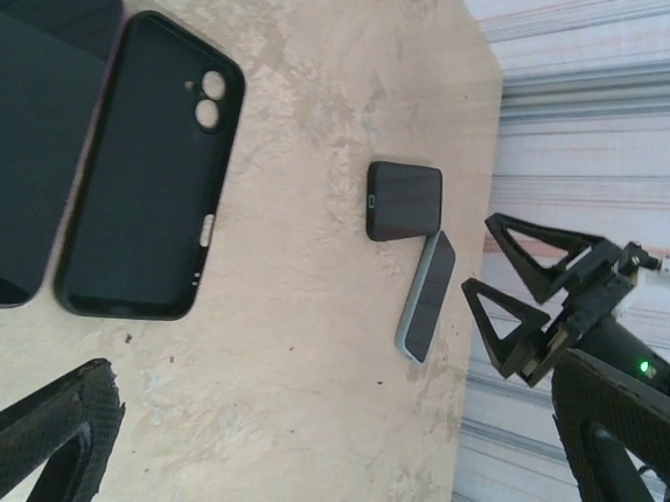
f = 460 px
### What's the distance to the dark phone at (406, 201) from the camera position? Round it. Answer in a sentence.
Its depth is about 46 cm.

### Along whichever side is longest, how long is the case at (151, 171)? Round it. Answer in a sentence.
It comes to about 15 cm.

